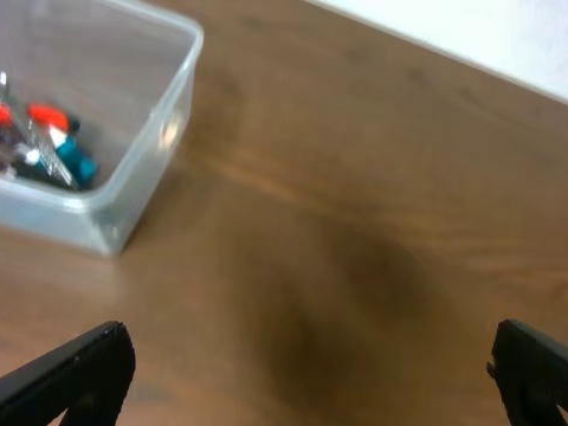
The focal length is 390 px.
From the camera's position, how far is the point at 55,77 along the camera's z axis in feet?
1.241

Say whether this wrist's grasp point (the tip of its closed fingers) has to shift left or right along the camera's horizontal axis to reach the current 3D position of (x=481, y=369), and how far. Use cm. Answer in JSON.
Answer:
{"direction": "right", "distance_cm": 16.1}

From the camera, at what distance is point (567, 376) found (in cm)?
6.6

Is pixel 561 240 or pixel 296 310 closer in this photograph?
pixel 296 310

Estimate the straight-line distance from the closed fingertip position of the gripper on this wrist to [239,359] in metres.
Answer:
0.204

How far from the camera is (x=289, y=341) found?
0.296m

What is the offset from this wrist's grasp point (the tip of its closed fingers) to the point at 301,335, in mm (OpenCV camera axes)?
(9, 61, 205)

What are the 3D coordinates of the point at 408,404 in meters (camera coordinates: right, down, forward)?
(0.096, 0.147, 0.288)

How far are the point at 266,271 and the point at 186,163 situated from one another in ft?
0.415

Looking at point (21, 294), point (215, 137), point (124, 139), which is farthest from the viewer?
point (215, 137)

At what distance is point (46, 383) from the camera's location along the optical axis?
0.069 meters

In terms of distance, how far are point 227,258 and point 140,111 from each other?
0.571 ft

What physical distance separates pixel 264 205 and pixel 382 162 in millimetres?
146

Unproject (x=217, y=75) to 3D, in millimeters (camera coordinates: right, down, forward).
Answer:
(-73, -152, 427)

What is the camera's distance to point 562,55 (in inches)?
19.86

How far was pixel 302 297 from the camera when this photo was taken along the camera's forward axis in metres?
0.316

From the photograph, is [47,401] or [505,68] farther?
[505,68]

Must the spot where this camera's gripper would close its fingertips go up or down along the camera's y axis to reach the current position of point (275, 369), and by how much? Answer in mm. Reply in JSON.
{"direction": "down", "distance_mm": 81}

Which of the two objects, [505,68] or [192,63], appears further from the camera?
[505,68]

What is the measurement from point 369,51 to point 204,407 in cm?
46.2

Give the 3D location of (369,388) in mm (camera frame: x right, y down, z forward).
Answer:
(66, 134, 289)

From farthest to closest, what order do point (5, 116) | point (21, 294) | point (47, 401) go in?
point (5, 116) > point (21, 294) > point (47, 401)

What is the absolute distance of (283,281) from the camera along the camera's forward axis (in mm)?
320

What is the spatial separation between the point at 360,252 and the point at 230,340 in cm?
13.8

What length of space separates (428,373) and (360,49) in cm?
40.7

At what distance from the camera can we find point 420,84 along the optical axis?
498 mm

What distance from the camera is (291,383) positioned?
28.0 cm
